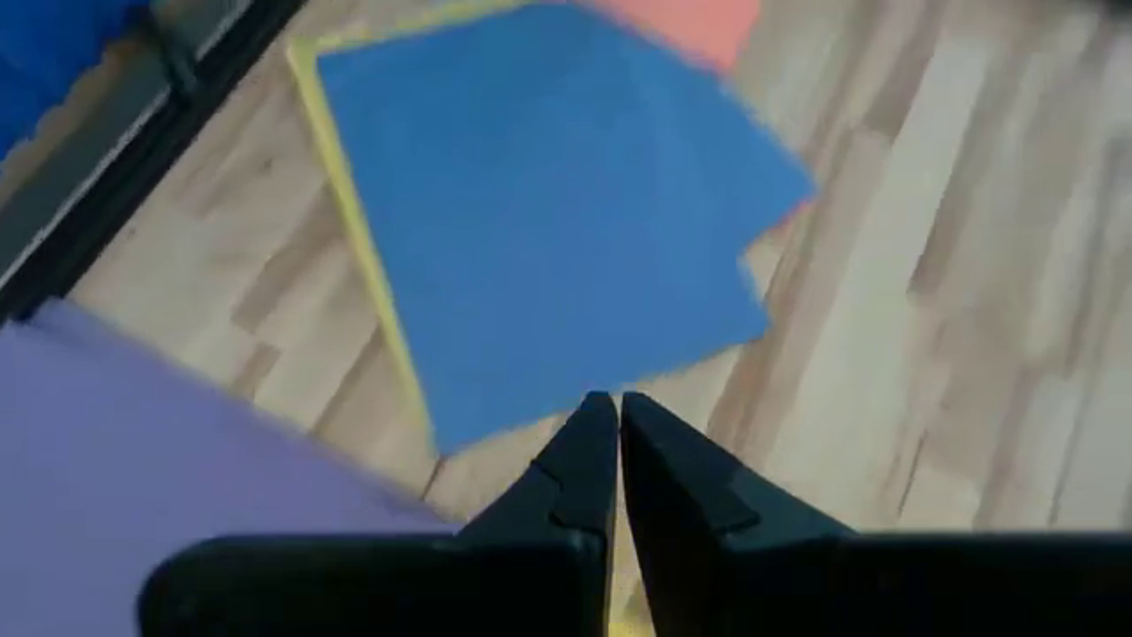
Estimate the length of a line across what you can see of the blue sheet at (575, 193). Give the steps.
Real span: about 29.4 cm
Endpoints: (381, 255), (765, 133)
Apparent span = sqrt((765 - 381)^2 + (255 - 133)^2) = 403 px
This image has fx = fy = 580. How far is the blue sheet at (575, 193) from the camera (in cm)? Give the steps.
Distance from the camera = focal length * real span / apparent span = 580 * 29.4 / 403 = 42.3 cm
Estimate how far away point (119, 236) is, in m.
0.379
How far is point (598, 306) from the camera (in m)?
0.385
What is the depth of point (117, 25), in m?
0.384
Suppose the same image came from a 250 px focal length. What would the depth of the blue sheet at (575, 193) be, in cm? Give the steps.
Distance from the camera = focal length * real span / apparent span = 250 * 29.4 / 403 = 18.2 cm
